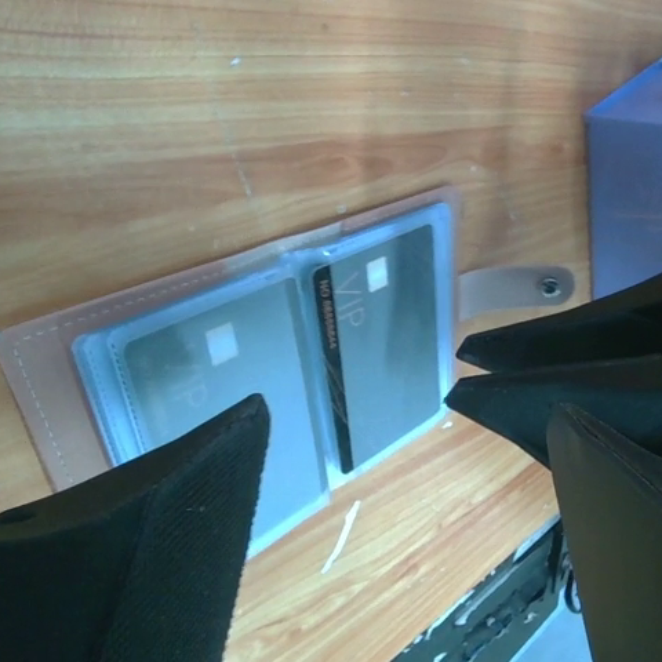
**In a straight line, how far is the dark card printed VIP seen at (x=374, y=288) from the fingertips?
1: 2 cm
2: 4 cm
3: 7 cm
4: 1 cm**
3

